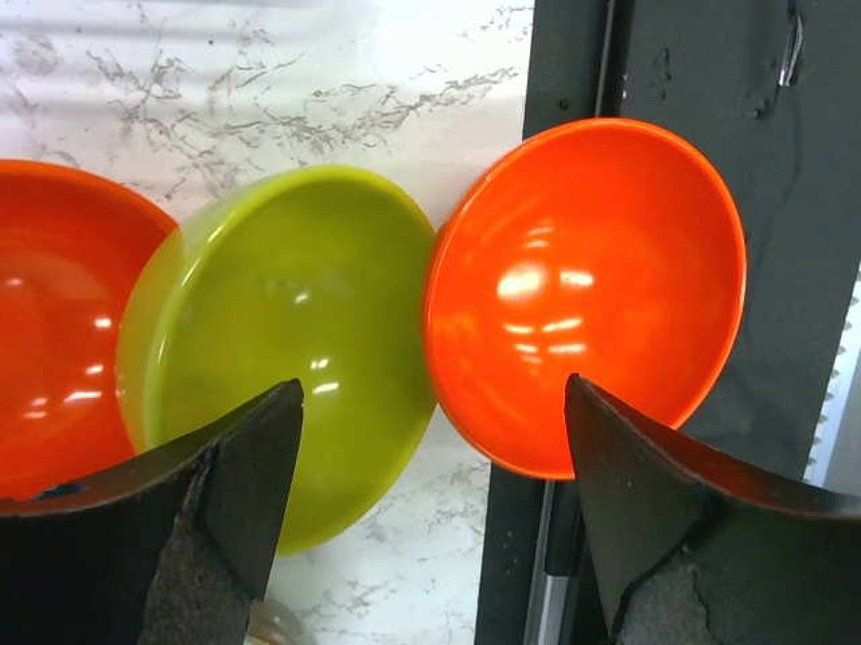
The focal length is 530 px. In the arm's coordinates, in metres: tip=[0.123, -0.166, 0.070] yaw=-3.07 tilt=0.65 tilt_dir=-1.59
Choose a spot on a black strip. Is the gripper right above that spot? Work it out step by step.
Black strip: pixel (673, 81)
Going straight down, the gripper lands at: (432, 387)
Error right in the picture ≈ 0.095 m
Error up in the picture ≈ 0.095 m
Picture right, in the arm's axes = (cos(yaw), sin(yaw)) = (cos(-3.07), sin(-3.07)) = (-0.997, -0.072)
Picture up, in the arm's axes = (-sin(yaw), cos(yaw)) = (0.072, -0.997)
Move = error right · picture right + error up · picture up = 0.095 · (-0.997, -0.072) + 0.095 · (0.072, -0.997) = (-0.088, -0.102) m
Target = tip + move = (0.123, -0.166) + (-0.088, -0.102) = (0.035, -0.268) m
Length of the move = √((-0.088)² + (-0.102)²) = 0.135 m
Lined up (within 0.02 m)? 0.135 ≥ 0.02, so no
